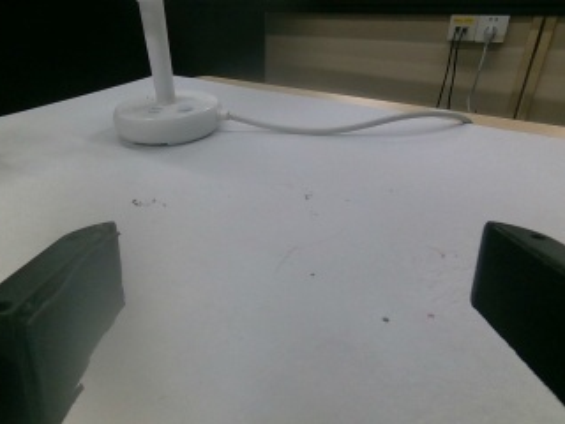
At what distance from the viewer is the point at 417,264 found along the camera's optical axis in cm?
22.0

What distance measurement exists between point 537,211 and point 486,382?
0.510 ft

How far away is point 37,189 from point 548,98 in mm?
1506

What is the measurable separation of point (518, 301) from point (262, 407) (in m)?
0.104

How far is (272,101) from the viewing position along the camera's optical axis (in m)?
0.502

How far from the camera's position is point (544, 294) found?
0.078 meters

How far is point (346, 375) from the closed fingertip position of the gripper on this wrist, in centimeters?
8.1

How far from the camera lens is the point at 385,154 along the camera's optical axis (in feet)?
1.147

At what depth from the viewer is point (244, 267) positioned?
8.70 inches

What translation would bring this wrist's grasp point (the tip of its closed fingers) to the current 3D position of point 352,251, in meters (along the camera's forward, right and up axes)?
(0.119, 0.038, -0.017)

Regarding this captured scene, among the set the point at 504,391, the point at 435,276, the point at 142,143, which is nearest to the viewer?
the point at 504,391

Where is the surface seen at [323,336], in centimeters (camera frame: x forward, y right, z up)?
(17.8, 1.9, -5.7)

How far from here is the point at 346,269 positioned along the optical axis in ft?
0.713

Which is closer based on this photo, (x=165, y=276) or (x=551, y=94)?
(x=165, y=276)

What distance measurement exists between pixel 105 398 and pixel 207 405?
0.140 feet

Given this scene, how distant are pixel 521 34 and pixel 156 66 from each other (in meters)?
1.315

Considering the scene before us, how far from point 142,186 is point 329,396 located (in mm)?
227

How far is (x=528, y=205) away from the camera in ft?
0.887

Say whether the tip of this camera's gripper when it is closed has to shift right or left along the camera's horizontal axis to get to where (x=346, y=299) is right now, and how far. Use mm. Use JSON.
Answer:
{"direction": "right", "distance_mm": 30}

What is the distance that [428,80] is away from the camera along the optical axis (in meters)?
1.455

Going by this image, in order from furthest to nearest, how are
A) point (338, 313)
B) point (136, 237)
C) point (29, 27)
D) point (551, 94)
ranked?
point (551, 94) > point (29, 27) > point (136, 237) > point (338, 313)

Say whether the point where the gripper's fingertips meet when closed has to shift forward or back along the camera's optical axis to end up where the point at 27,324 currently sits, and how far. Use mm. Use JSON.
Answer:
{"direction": "back", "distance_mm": 59}

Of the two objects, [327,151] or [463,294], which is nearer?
[463,294]

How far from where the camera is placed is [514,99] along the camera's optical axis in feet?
4.423

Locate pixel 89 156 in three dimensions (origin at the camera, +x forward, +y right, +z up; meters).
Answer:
(0.369, -0.191, 0.055)

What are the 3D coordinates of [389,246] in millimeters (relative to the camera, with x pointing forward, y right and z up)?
(234, 64, -21)

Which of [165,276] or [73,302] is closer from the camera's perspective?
[73,302]
